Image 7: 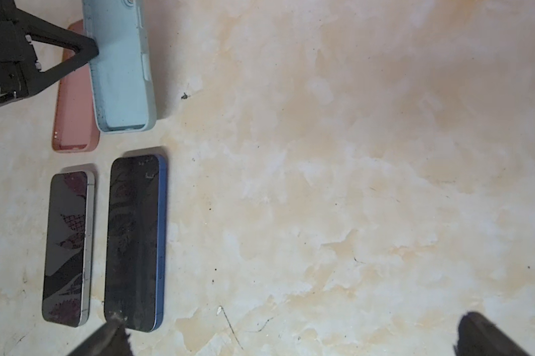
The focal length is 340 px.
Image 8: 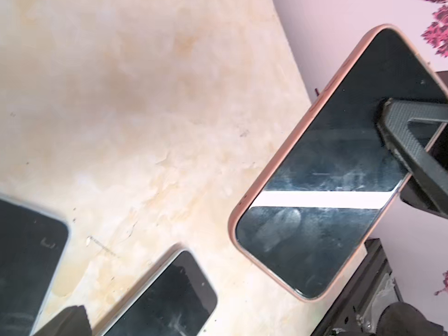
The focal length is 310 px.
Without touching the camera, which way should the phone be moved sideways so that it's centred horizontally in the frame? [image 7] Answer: right
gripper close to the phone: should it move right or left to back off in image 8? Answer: left
